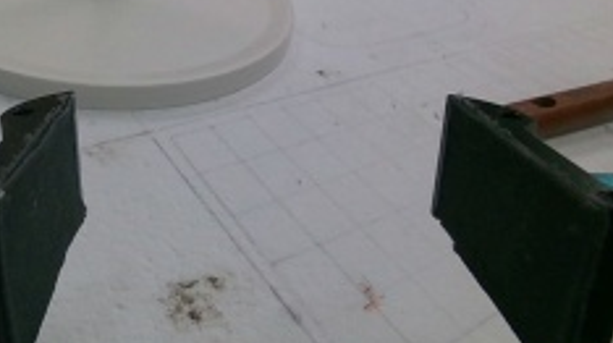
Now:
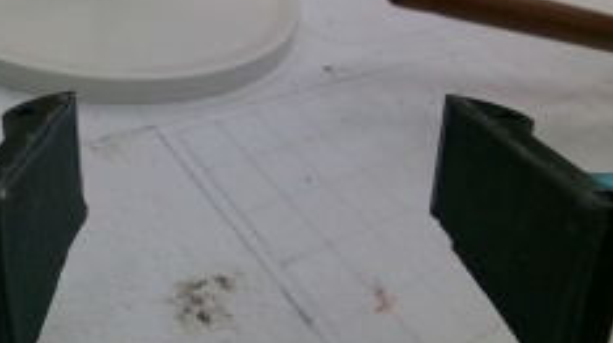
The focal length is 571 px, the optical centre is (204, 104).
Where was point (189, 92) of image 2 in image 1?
[184, 98]
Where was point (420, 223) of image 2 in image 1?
[410, 224]
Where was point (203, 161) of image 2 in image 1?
[196, 164]
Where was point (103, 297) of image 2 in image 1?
[97, 297]
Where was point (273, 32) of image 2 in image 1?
[267, 38]
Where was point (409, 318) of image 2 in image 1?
[397, 315]
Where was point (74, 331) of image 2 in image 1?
[68, 330]
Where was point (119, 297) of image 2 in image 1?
[112, 297]
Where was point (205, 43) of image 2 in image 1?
[200, 49]
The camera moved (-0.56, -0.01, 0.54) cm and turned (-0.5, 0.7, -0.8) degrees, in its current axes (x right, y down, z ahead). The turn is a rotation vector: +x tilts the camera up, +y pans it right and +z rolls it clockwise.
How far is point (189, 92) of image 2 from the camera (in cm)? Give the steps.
In image 1: (184, 98)
Lens distortion: small
Corrected for the turn = (184, 98) rotated by (0.5, -0.7, 0.8) degrees = (177, 93)
Shift in x = 177 - 189 = -12 px
Pixels from centre = 177 - 204 = -27 px
Depth = (focal length * move right - pixels from centre * move ahead) / shift = (571 * (-0.56) - (-27) * 0.54) / (-12) = (-319.76 - (-14.58)) / (-12) = -305.18 / (-12) = 25.4 cm
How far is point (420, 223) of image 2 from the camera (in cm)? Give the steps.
In image 1: (410, 224)
Lens distortion: small
Corrected for the turn = (410, 224) rotated by (0.5, -0.7, 0.8) degrees = (400, 221)
Shift in x = 400 - 420 = -20 px
Pixels from centre = 400 - 204 = 196 px
Depth = (focal length * move right - pixels from centre * move ahead) / shift = (571 * (-0.56) - 196 * 0.54) / (-20) = (-319.76 - 105.84) / (-20) = -425.6 / (-20) = 21.3 cm
